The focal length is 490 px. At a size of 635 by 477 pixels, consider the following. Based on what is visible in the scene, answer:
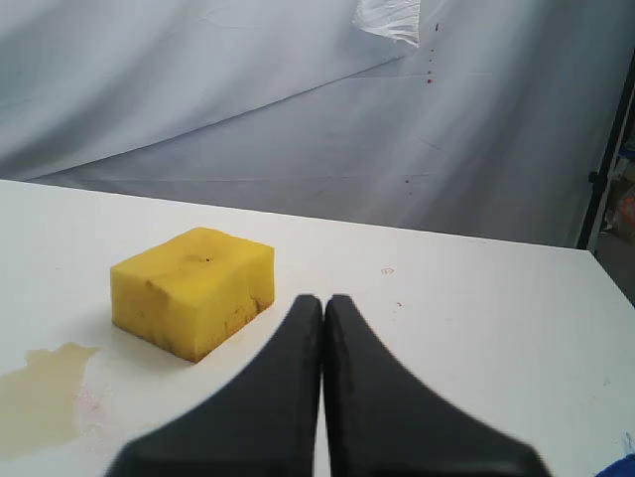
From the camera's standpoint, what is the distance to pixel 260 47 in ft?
3.81

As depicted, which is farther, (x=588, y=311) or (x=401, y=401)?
(x=588, y=311)

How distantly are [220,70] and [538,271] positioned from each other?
2.877 ft

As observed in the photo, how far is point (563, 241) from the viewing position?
4.231 feet

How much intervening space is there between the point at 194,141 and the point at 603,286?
99.1cm

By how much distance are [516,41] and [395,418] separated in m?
1.20

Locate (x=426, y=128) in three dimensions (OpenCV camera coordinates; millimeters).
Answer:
(272, -224, 1216)

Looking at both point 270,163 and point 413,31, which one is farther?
point 270,163

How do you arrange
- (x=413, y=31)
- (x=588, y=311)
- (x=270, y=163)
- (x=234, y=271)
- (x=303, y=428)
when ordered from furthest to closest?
(x=270, y=163) > (x=413, y=31) > (x=588, y=311) > (x=234, y=271) > (x=303, y=428)

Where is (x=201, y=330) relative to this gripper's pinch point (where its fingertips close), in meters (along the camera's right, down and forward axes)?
(-0.098, 0.060, 0.295)

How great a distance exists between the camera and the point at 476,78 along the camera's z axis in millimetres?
1145

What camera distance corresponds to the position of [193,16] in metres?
1.14

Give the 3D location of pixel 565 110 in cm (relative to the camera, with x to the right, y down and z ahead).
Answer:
(58.1, -25.3, 115.3)

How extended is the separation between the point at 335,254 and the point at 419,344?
0.616 ft

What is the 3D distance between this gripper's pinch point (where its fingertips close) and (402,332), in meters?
0.39

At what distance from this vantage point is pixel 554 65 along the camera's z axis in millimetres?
1115

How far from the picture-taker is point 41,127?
1.26 metres

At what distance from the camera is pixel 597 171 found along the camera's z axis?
3.851 ft

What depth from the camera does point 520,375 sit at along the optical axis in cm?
44.4

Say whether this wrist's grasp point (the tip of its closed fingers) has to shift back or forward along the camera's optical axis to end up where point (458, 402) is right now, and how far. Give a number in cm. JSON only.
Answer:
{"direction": "forward", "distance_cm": 28.7}

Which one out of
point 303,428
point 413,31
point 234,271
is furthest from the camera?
point 413,31

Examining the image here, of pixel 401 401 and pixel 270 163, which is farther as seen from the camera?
pixel 270 163

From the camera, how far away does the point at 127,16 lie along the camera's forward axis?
1148 millimetres

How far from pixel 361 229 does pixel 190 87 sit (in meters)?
0.72

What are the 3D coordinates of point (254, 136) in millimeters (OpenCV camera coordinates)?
(-160, -213, 1263)

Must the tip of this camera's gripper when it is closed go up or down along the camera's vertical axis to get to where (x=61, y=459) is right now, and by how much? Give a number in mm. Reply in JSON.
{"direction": "down", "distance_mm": 128}

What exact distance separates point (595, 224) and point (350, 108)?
2.106 feet
